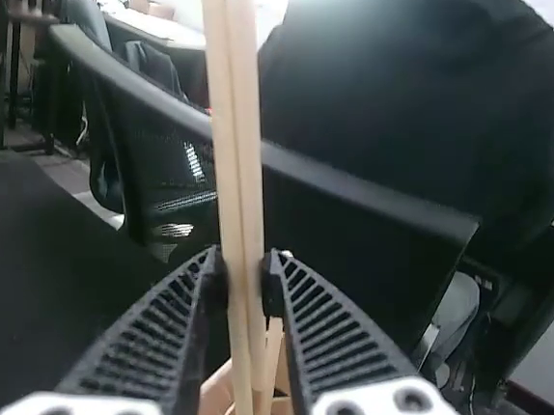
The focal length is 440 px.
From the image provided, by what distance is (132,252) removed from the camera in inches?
19.10

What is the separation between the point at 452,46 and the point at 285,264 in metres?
0.43

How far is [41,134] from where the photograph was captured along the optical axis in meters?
2.01

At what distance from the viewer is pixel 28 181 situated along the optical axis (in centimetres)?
55.4

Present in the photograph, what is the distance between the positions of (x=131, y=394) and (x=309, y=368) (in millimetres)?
34

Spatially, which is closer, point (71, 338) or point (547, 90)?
point (71, 338)

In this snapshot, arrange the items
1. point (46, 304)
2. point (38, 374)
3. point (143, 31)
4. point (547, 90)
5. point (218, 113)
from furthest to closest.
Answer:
point (143, 31)
point (547, 90)
point (46, 304)
point (38, 374)
point (218, 113)

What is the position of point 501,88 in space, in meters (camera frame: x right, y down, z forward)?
(0.240, -0.127, 0.468)

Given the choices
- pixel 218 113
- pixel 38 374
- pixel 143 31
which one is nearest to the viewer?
pixel 218 113

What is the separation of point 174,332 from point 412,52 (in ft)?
1.54

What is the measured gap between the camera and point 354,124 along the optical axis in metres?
0.51

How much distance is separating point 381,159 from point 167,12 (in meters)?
1.79

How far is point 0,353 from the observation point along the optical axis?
1.090 feet

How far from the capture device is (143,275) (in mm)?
457

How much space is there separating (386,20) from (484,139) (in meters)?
0.17

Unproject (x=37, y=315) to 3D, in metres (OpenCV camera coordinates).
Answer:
(-0.203, 0.091, 0.375)

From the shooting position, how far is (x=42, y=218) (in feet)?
1.62

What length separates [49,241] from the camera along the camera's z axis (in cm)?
46.4

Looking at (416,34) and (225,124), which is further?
(416,34)

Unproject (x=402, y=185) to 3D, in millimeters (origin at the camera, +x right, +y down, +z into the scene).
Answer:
(146, -25, 508)

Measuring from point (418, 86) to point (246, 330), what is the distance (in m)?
0.42

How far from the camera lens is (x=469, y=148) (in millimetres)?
488

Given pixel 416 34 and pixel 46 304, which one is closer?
pixel 46 304
